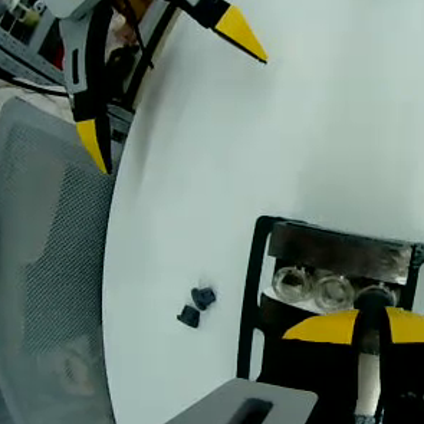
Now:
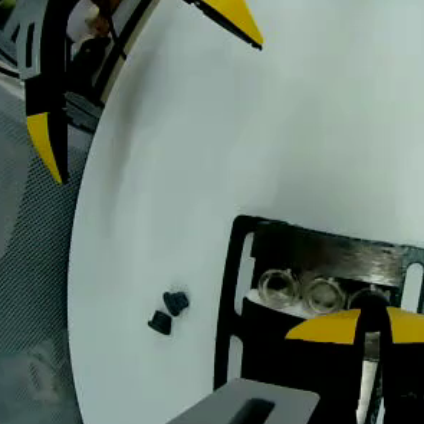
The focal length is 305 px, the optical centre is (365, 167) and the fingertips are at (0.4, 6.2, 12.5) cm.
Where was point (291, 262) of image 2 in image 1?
[305, 260]
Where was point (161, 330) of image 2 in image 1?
[189, 324]
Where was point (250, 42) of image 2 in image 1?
[258, 59]
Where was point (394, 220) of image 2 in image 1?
[407, 219]
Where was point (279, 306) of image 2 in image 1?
[293, 301]
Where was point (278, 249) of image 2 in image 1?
[294, 248]
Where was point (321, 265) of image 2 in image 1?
[335, 263]
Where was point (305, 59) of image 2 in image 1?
[319, 63]
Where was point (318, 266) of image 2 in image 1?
[332, 264]
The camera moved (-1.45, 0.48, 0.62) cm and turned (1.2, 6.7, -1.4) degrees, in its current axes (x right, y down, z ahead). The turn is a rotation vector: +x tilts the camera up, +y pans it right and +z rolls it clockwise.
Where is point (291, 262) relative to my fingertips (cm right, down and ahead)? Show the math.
In image 1: (305, 260)
Lens distortion: small
Without the rotation = (305, 260) rotated by (-1.2, -6.7, 1.4) degrees = (264, 268)
Shift in x = 264 - 291 = -27 px
Pixels from centre = 264 - 365 = -101 px
Depth = (focal length × move right - pixels from centre × move ahead) / shift = (305 × (-1.45) - (-101) × 0.62) / (-27) = (-442.25 - (-62.62)) / (-27) = -379.63 / (-27) = 14.1 cm
Right of the camera ≈ -3.6 cm
Down from the camera ≈ 4.6 cm
From the fingertips = (right, down, depth) - fingertips = (-3.6, 4.6, 14.1) - (0.4, 6.2, 12.5) = (-4.0, -1.6, 1.6) cm
Would closing now pinch that exact spot? maybe
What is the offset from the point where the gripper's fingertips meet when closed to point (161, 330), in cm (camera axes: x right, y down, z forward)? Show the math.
In image 1: (189, 324)
Lens distortion: too large to triangulate
Estimated depth ≈ 15.6 cm
Right of the camera ≈ -14.4 cm
Down from the camera ≈ 11.5 cm
From the fingertips = (right, down, depth) - fingertips = (-14.4, 11.5, 15.6) - (0.4, 6.2, 12.5) = (-14.8, 5.3, 3.1) cm
Would closing now pinch that exact spot? no
